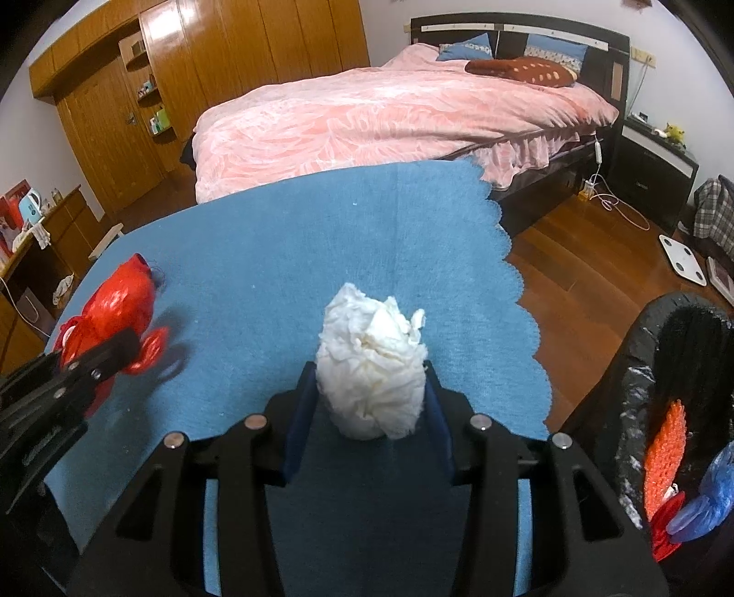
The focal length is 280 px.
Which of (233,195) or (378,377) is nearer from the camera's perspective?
(378,377)

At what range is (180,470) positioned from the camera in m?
0.050

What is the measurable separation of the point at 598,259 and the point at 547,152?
43.6cm

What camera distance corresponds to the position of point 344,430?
0.104 meters

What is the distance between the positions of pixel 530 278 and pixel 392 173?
0.708 m

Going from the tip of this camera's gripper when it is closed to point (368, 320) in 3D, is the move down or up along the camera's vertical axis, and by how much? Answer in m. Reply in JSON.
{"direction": "up", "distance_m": 0.029}

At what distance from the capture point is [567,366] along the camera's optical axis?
583 millimetres

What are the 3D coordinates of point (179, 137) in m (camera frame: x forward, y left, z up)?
(1.954, 1.861, 1.607)

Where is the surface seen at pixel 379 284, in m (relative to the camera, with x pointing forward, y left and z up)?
(0.172, -0.007, 0.010)

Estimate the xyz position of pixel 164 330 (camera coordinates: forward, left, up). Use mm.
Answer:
(124, 112, -16)

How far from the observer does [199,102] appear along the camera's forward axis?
183.2cm

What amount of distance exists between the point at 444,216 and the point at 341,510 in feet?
0.674

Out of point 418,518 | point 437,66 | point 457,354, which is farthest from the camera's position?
point 437,66

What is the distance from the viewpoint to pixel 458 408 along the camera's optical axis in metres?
0.083

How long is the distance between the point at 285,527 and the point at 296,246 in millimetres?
187

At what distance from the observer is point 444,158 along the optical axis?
528mm

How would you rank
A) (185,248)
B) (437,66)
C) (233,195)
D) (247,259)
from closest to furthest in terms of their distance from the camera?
(247,259) < (185,248) < (233,195) < (437,66)

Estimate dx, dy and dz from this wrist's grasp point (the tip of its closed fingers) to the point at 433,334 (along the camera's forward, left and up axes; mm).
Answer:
(15, -33, 19)

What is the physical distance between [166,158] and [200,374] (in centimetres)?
323.1

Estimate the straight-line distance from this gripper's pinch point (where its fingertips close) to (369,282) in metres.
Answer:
0.065

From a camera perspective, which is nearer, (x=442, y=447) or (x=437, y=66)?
(x=442, y=447)

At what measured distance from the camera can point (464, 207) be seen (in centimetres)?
21.3

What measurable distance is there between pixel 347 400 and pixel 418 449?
0.041 m

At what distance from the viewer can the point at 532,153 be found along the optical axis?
0.686 metres

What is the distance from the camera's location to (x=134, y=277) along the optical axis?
0.378ft

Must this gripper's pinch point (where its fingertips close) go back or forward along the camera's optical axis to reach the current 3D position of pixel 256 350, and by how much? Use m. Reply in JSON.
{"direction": "forward", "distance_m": 0.023}

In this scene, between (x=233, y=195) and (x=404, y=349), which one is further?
(x=233, y=195)
